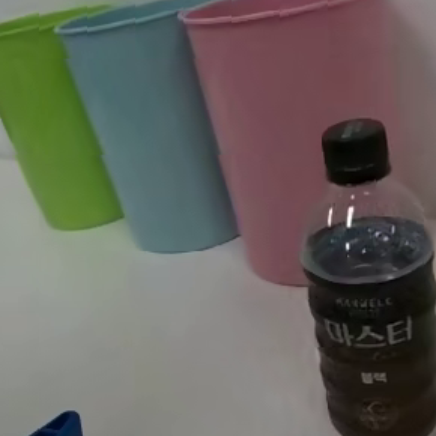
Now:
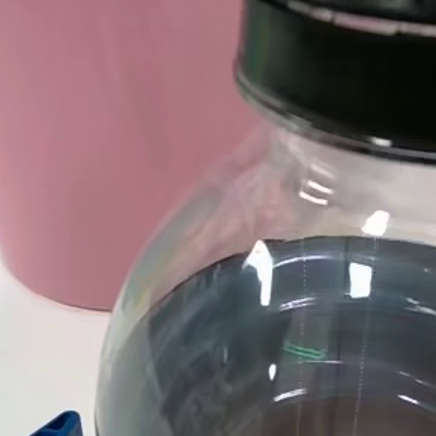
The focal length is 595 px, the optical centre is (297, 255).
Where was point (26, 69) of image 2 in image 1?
[270, 169]
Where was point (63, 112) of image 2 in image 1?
[284, 186]
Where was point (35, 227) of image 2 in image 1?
[268, 241]
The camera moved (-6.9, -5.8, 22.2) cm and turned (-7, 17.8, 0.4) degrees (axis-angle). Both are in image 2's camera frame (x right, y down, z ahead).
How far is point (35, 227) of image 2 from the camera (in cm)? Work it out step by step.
Same point in image 1: (268, 241)
Lens distortion: small
Without the rotation = (268, 241) rotated by (7, -17.8, -0.4) degrees = (71, 165)
Disparity in y = 165 - 227 = -62 px
Pixels from centre = 165 - 255 = -90 px
Depth = (focal length * move down - pixels from centre * move ahead) / disparity = (595 * (-5.8) - (-90) * 22.2) / (-62) = (-3451 - (-1998)) / (-62) = -1453 / (-62) = 23.4 cm
